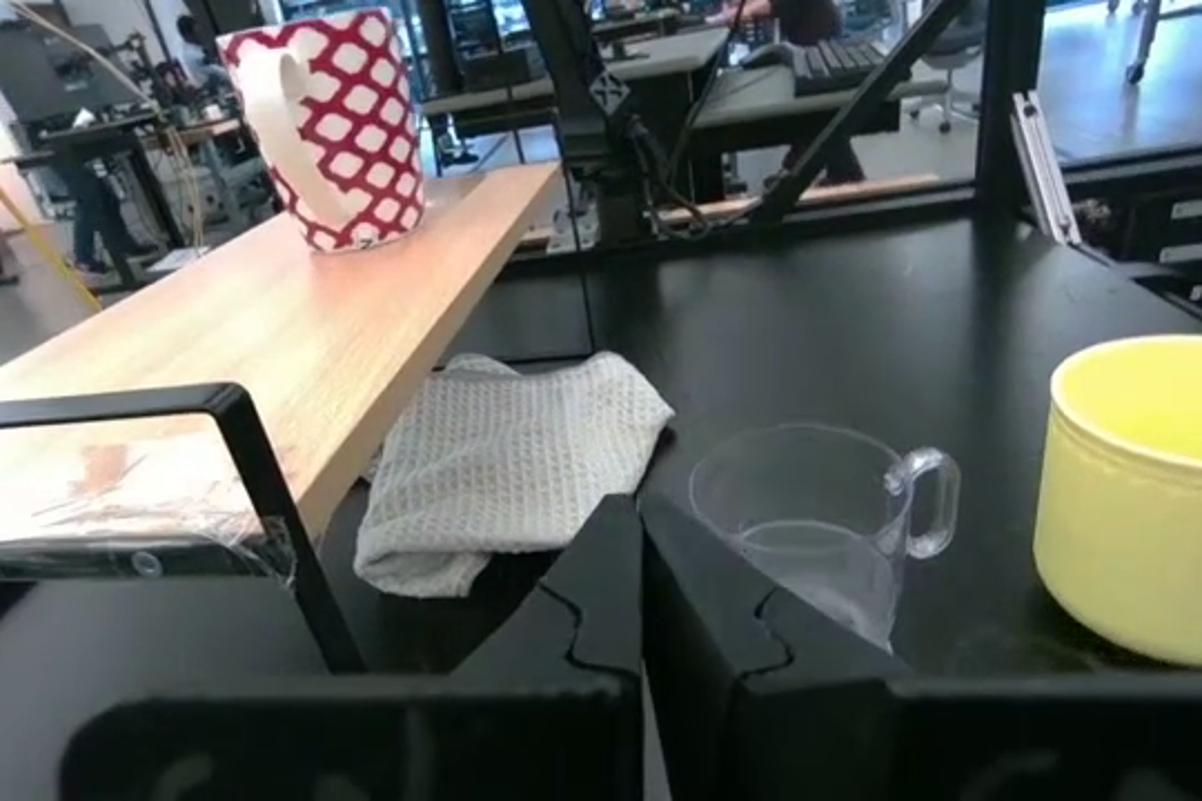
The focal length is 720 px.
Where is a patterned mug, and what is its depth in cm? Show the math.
Location: (314, 67)
Endpoints: (261, 149), (412, 111)
Span in pixels = √((412 - 261)² + (149 - 111)²) = 156 px
Physical span ≈ 7.5 cm
Distance = focal length · physical span / span in pixels = 720 · 7.5 / 156 = 34.6 cm
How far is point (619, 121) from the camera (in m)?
0.68
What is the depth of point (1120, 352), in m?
0.26
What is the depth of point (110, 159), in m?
3.88
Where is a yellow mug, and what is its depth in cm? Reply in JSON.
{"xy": [1156, 519], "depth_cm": 21.6}
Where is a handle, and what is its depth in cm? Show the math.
Location: (270, 67)
Endpoints: (262, 51), (314, 217)
Span in pixels = √((314 - 262)² + (217 - 51)²) = 174 px
Physical span ≈ 7.5 cm
Distance = focal length · physical span / span in pixels = 720 · 7.5 / 174 = 31.0 cm
